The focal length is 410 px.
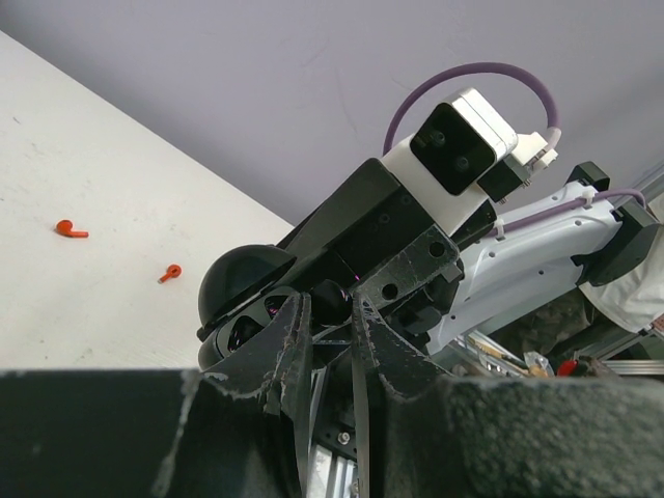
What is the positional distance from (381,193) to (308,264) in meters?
0.052

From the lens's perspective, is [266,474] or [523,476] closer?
[523,476]

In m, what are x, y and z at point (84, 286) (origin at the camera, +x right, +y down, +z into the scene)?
(-0.261, 0.036, 0.424)

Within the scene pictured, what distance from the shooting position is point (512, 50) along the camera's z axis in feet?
1.940

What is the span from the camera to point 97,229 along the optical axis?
482mm

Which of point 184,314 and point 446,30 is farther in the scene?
point 446,30

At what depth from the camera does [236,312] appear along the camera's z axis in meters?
0.138

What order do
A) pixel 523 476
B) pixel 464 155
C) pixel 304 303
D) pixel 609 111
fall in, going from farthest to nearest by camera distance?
pixel 609 111 > pixel 464 155 > pixel 304 303 > pixel 523 476

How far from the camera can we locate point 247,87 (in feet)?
2.174

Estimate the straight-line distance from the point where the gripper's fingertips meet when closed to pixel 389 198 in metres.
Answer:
0.090

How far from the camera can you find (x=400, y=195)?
0.718 feet

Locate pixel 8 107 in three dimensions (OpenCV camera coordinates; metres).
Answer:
(-0.425, -0.191, 0.529)

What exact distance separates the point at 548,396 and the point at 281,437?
2.28 inches

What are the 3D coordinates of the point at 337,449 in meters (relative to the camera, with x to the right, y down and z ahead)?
(0.006, 0.229, 0.470)

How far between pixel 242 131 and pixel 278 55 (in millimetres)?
140

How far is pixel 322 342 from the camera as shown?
195mm

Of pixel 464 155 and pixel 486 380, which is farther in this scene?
pixel 464 155

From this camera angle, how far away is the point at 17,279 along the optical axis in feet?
1.272

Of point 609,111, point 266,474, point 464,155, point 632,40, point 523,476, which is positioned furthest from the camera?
point 609,111

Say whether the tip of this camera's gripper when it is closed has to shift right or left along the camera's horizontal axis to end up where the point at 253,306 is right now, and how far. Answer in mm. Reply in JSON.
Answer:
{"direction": "left", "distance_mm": 27}

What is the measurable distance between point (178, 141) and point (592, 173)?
62.8 cm

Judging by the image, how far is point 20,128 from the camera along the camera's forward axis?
0.516 metres

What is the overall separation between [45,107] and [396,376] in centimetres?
68.5

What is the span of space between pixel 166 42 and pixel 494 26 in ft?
1.641

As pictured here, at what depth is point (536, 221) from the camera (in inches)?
15.14

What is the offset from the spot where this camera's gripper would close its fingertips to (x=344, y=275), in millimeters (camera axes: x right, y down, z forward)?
(7, -6, 71)

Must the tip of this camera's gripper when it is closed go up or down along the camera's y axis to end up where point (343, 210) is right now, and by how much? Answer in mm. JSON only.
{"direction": "up", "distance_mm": 40}
